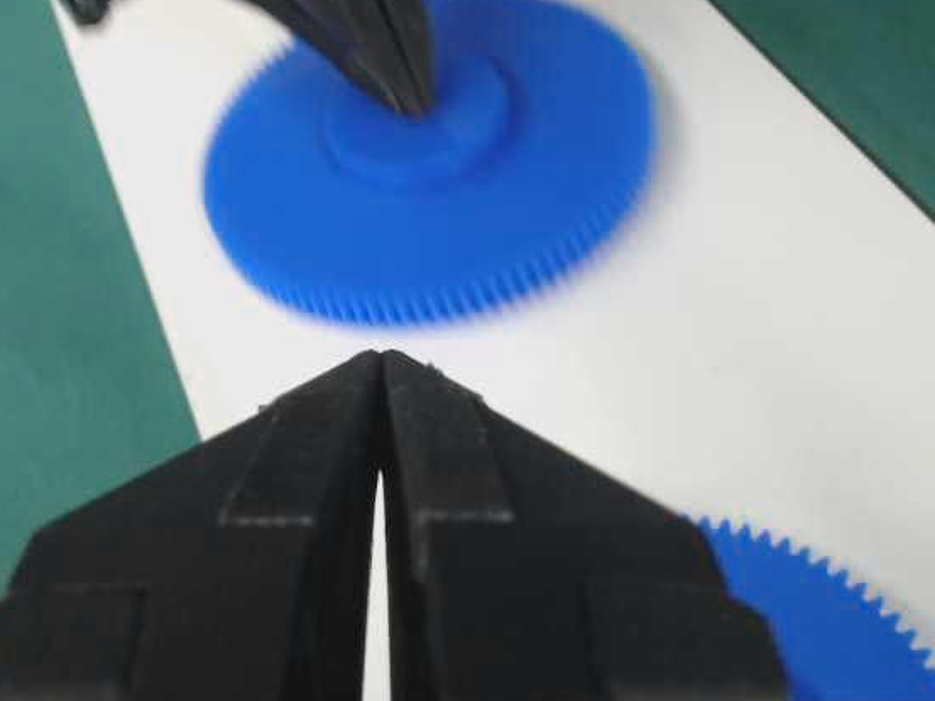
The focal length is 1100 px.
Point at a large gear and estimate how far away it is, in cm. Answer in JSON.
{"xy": [531, 190], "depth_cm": 33.6}
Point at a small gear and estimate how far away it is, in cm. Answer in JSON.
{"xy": [827, 619], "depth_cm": 25.7}
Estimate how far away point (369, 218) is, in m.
0.344
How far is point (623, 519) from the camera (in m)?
0.089
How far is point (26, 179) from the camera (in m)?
0.400
